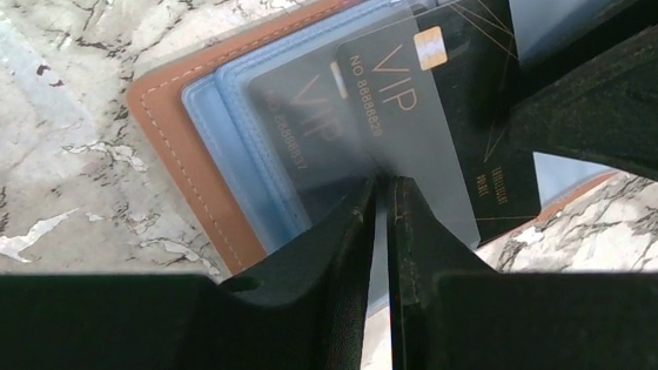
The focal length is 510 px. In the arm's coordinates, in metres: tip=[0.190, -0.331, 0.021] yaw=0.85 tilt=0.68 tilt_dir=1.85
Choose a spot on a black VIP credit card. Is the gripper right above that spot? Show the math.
Black VIP credit card: at (431, 69)
Where the gripper would land: (366, 171)
Error right in the picture ≈ 0.017 m
Error up in the picture ≈ 0.034 m
Picture right, in the arm's axes = (cos(yaw), sin(yaw)) = (cos(0.85), sin(0.85)) = (0.660, 0.751)
Picture up, in the arm's axes = (-sin(yaw), cos(yaw)) = (-0.751, 0.660)
Move = error right * picture right + error up * picture up = 0.017 * (0.660, 0.751) + 0.034 * (-0.751, 0.660) = (-0.014, 0.035) m
New position = tip + move = (0.190, -0.331) + (-0.014, 0.035) = (0.176, -0.296) m
Length of the move = sqrt((-0.014)^2 + 0.035^2) = 0.038 m
Lined up (within 0.02 m)? 0.038 >= 0.02, so no
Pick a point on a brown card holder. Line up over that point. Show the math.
Brown card holder: at (158, 111)
Where the gripper would land: (366, 171)
Error right in the picture ≈ -0.056 m
Error up in the picture ≈ 0.028 m
Picture right, in the arm's axes = (cos(yaw), sin(yaw)) = (cos(0.85), sin(0.85)) = (0.660, 0.751)
Picture up, in the arm's axes = (-sin(yaw), cos(yaw)) = (-0.751, 0.660)
Move = error right * picture right + error up * picture up = -0.056 * (0.660, 0.751) + 0.028 * (-0.751, 0.660) = (-0.058, -0.024) m
New position = tip + move = (0.190, -0.331) + (-0.058, -0.024) = (0.132, -0.355) m
Length of the move = sqrt((-0.058)^2 + (-0.024)^2) = 0.063 m
Lined up before the move (within 0.02 m)? 0.063 >= 0.02, so no
